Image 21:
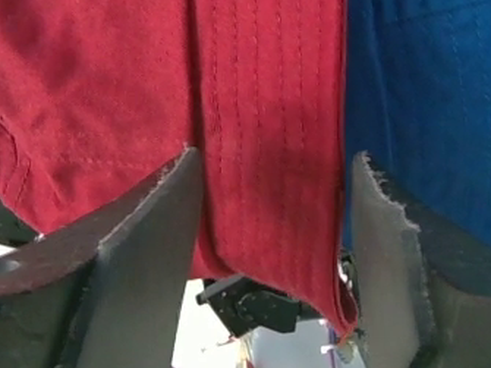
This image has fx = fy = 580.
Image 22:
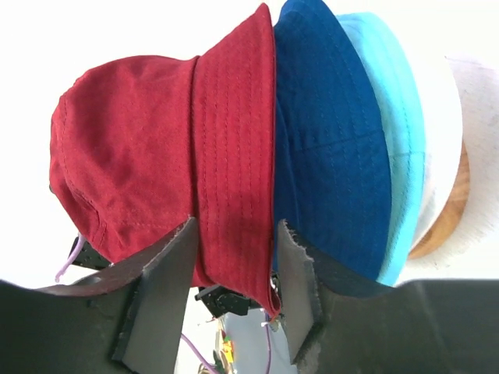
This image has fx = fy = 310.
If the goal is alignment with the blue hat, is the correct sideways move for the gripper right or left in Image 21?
Right.
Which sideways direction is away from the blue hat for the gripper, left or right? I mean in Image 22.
Left.
